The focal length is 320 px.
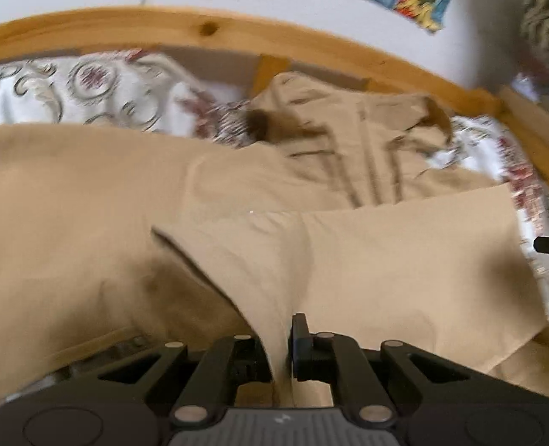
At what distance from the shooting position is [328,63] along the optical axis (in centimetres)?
47.7

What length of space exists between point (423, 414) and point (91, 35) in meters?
0.521

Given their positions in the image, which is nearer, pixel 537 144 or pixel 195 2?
pixel 195 2

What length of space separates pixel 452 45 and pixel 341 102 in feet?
1.393

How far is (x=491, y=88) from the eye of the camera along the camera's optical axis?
2.058 feet

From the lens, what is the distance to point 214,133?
387mm

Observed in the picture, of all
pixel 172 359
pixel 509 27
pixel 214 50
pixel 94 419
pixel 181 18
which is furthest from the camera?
pixel 509 27

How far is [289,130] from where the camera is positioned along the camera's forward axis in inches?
14.93

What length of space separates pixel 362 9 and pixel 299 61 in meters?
0.186

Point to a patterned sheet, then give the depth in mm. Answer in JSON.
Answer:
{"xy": [47, 88], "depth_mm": 256}

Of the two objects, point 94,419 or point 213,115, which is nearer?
point 94,419

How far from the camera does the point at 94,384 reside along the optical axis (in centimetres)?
6.1

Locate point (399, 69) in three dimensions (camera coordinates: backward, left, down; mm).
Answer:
(-503, -229, -291)

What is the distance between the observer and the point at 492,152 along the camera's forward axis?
1.430 ft

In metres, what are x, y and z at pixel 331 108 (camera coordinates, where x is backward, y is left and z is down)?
(-0.388, -0.074, -0.151)

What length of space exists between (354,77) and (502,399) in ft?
1.817

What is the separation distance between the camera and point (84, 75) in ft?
0.963

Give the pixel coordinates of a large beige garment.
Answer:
(68, 215)

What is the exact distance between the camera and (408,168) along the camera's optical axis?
383mm
